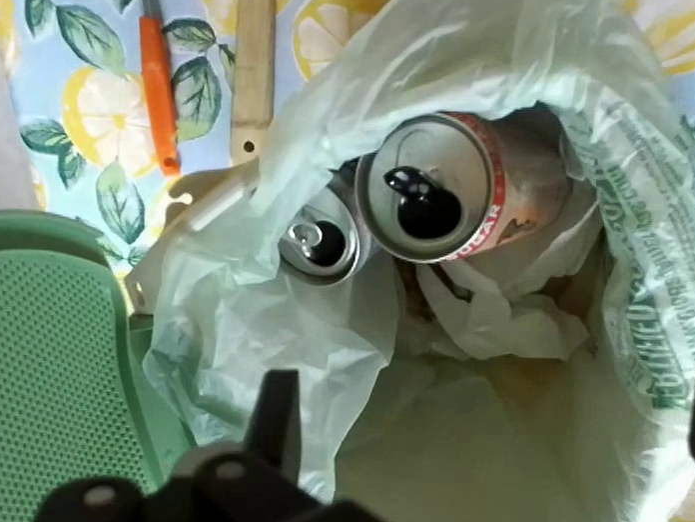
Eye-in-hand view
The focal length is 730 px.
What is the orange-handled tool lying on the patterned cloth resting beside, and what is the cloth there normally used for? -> It lies beside a wooden handle; the cloth is for covering a table.
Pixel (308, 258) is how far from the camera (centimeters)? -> 32.0
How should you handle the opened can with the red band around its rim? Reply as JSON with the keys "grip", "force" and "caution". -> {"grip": "around the sides of the can", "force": "gentle", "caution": "keep it upright in case liquid is left inside, and avoid the sharp edge of the opening"}
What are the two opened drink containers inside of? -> The two opened cans are inside a pale, translucent plastic bag.
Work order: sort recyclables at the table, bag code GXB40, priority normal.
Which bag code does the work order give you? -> GXB40
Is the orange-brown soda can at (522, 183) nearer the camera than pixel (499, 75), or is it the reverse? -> pixel (499, 75)
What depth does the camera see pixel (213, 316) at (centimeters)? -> 27.6
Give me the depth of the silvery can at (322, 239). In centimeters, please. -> 31.7
